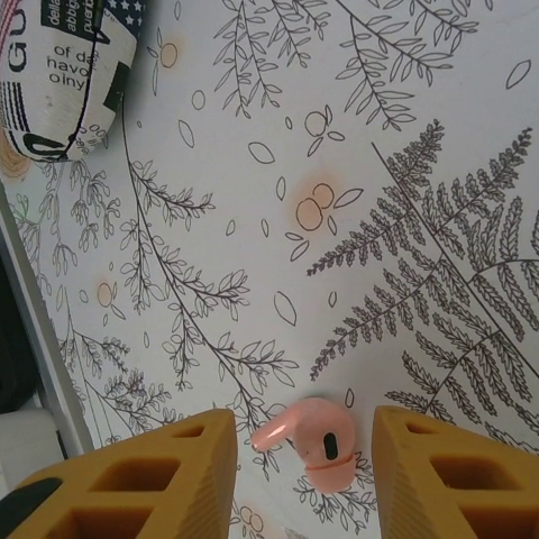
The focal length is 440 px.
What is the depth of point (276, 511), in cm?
12.7
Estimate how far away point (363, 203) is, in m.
0.112
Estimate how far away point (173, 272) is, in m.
0.148
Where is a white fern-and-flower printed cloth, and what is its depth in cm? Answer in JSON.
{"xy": [448, 168], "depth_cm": 10.0}
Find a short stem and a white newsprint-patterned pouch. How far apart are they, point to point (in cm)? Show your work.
Short stem: pixel (307, 444), depth ≈ 10.7 cm
White newsprint-patterned pouch: pixel (58, 67), depth ≈ 13.4 cm
Gap in the image plane ≈ 12.8 cm
Depth gap = 13.4 - 10.7 = 2.7 cm
Straight-line distance = √(gap in the image plane² + depth gap²) = √(12.8² + 2.7²) = 13.1 cm
